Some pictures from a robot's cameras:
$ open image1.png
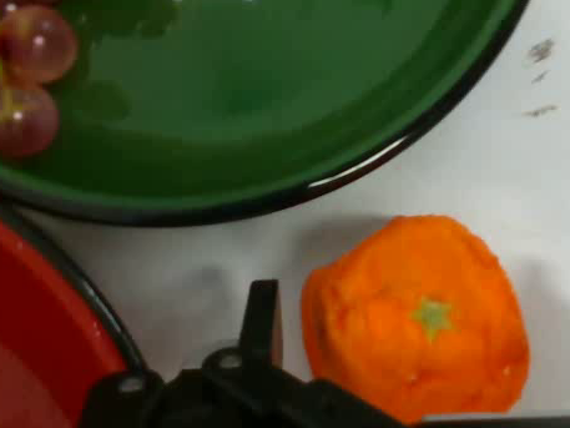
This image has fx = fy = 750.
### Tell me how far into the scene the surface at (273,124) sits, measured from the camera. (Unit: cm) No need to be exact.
23 centimeters.

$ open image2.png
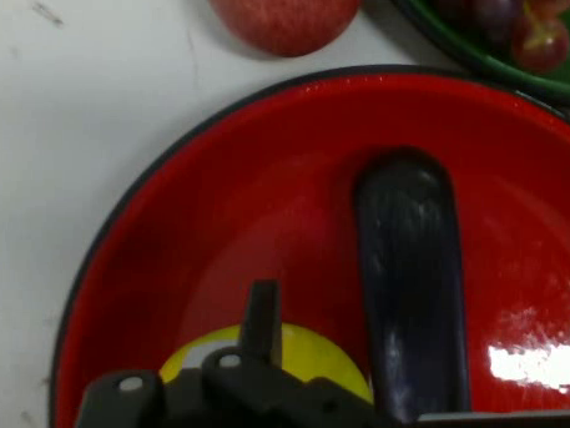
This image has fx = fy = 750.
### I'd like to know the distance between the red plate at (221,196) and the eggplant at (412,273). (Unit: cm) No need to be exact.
8 centimeters.

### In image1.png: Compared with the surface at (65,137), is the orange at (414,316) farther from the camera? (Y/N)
N.

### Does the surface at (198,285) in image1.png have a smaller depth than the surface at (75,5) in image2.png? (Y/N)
Y.

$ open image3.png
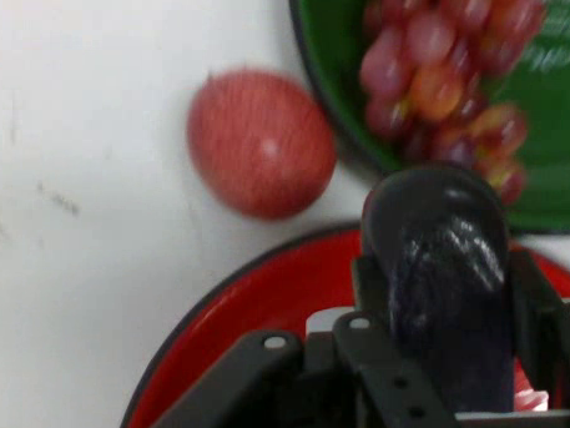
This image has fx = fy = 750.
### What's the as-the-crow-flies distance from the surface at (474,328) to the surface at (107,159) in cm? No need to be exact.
22 centimeters.

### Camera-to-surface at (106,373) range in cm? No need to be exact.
34 centimeters.

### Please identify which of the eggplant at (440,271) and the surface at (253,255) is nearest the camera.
The eggplant at (440,271).

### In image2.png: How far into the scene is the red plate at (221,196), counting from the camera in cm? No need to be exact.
30 centimeters.

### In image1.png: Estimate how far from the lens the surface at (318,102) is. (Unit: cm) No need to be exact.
23 centimeters.

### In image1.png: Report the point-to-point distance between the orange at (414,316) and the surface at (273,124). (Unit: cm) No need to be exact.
8 centimeters.

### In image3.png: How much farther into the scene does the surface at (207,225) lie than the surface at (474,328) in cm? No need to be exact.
16 centimeters.

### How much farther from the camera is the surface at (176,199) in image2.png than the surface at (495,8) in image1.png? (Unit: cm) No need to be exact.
8 centimeters.

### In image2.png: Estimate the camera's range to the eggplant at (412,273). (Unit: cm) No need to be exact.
26 centimeters.

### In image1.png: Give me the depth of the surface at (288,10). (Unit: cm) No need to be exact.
24 centimeters.

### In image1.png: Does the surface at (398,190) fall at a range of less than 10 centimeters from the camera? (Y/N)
N.

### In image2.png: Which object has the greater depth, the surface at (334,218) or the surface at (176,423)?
The surface at (334,218).

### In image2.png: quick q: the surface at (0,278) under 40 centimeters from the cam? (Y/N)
Y.

